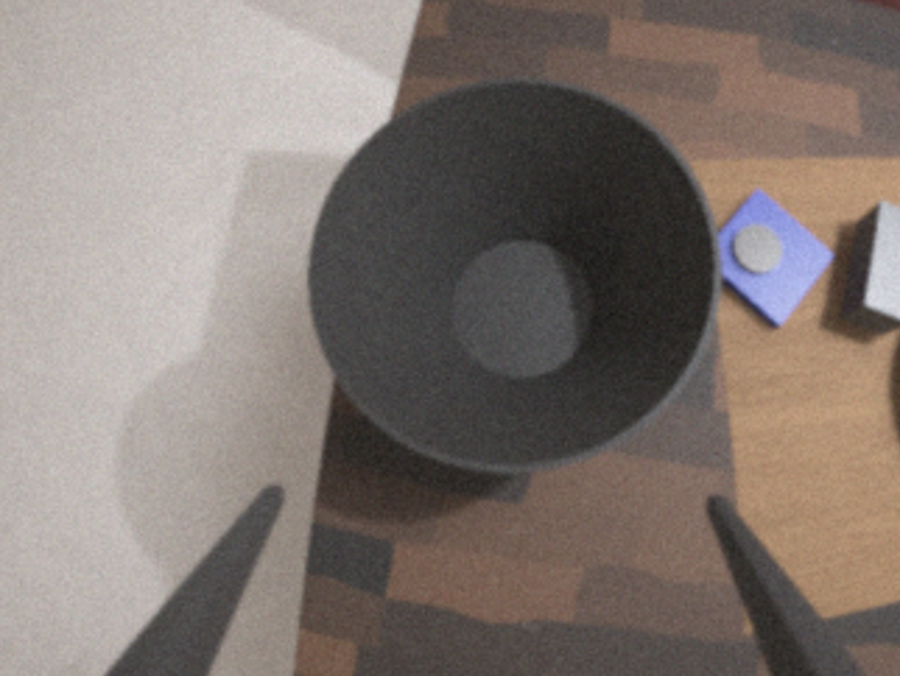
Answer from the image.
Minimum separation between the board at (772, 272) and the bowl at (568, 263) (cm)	7
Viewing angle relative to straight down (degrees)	15
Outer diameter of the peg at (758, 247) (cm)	4
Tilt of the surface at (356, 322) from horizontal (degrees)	63
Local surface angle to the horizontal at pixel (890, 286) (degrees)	0
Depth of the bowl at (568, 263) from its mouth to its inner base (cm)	12
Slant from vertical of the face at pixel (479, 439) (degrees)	27
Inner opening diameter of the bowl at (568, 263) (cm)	23
